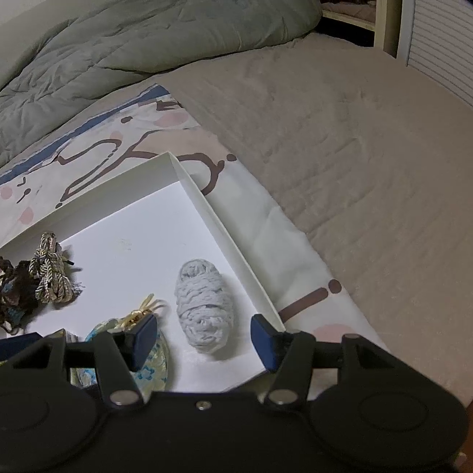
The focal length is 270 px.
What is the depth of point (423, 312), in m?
0.211
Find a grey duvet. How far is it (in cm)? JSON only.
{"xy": [54, 73], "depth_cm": 54.4}
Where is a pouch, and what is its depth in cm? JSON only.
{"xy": [152, 368], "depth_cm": 20.3}
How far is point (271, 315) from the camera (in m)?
0.192
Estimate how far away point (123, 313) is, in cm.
26.7
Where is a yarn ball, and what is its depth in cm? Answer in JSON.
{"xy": [204, 306], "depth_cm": 20.7}
